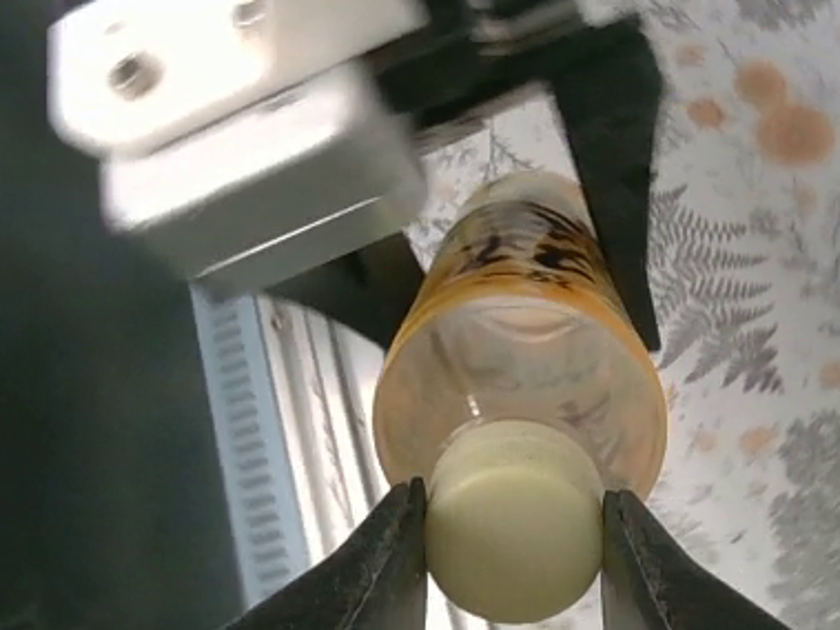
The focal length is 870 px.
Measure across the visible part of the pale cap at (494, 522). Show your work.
Real size ≈ 2.8 cm
Edge pixels: (426, 522), (601, 522)
Size in pixels = 601 - 426 = 175 px
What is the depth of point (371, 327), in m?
0.233
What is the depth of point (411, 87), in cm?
12.1
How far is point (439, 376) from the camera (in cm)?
17.5
